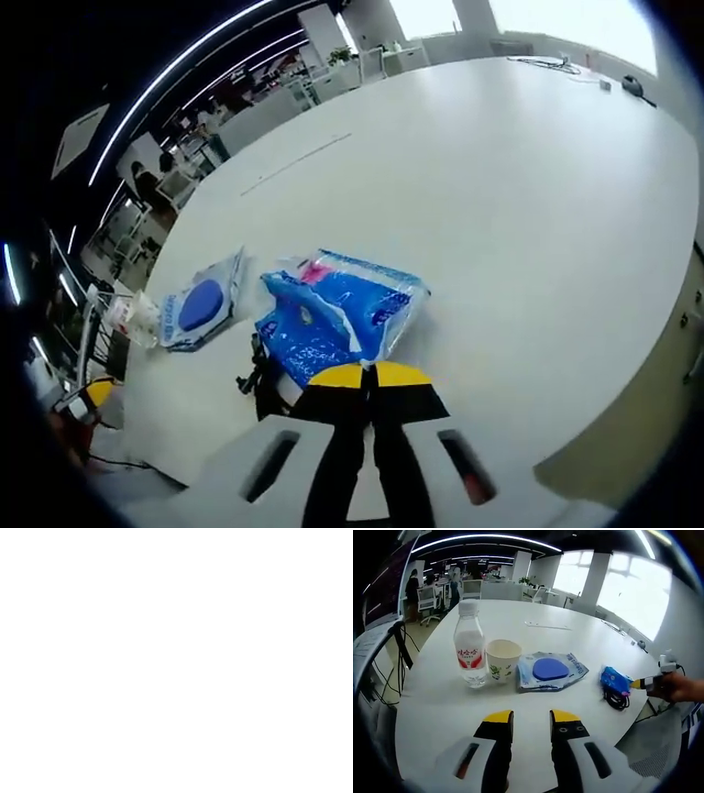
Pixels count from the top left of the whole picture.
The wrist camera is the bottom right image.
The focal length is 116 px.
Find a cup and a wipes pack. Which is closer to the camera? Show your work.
Cup: at (503, 660), depth ≈ 20.5 cm
Wipes pack: at (551, 671), depth ≈ 30.6 cm
Depths: 20.5 < 30.6
Closer to the camera: cup
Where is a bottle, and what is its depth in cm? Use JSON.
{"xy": [470, 652], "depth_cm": 16.7}
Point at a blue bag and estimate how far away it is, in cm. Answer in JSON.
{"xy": [615, 680], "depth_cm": 29.9}
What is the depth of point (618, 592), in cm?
175.3
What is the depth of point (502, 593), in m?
1.001
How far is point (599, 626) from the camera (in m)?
1.003
